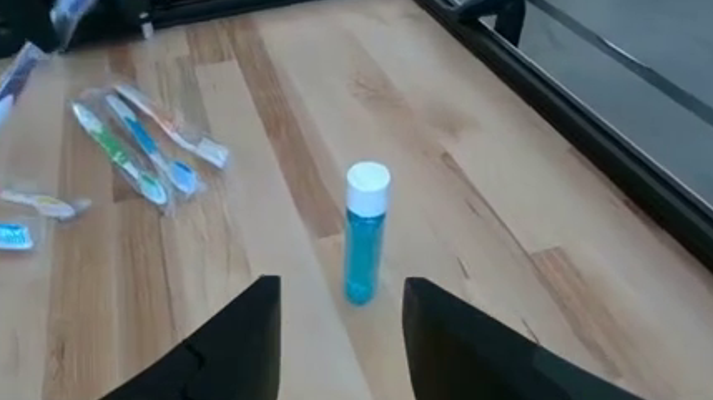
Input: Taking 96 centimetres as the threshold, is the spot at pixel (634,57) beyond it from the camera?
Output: yes
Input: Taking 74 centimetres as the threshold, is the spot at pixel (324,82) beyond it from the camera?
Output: no
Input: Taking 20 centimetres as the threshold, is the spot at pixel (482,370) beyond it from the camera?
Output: no
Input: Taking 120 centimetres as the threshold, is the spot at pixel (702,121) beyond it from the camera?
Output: yes
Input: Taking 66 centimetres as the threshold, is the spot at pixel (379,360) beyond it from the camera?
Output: no
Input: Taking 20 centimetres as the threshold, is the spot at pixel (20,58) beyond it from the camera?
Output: yes
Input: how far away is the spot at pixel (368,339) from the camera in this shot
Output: 31.6 centimetres
